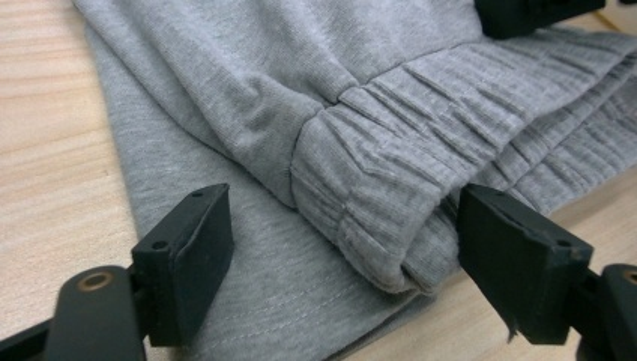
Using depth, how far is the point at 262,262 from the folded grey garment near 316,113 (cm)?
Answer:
approx. 4.5 centimetres
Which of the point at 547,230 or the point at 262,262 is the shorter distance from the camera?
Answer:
the point at 547,230
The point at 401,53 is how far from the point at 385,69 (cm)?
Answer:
approx. 1.1 centimetres
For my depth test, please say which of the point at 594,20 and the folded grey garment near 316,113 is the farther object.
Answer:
the point at 594,20
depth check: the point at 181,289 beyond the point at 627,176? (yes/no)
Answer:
no
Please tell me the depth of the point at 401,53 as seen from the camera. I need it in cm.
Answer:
approx. 10.9 centimetres
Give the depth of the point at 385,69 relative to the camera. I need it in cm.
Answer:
approx. 10.4 centimetres
